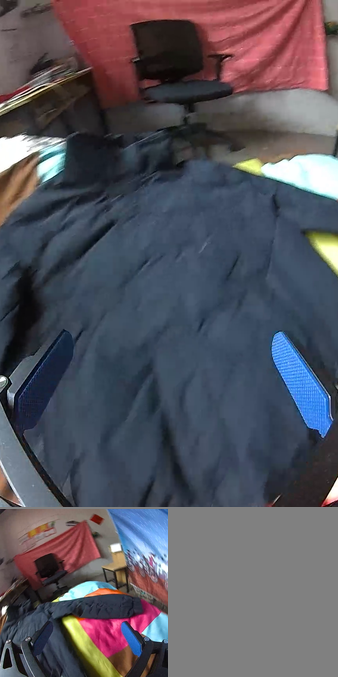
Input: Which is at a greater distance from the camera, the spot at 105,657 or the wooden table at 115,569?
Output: wooden table at 115,569
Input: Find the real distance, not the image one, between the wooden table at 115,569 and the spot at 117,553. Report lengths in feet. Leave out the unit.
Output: 1.4
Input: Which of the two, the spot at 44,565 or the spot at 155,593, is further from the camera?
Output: spot at 44,565
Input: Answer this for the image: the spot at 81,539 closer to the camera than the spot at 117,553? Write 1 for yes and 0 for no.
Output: 0
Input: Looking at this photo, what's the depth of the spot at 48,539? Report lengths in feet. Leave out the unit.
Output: 4.7
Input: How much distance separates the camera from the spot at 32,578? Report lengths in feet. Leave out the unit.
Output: 5.2
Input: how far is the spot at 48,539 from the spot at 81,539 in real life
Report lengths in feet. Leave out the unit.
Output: 2.5
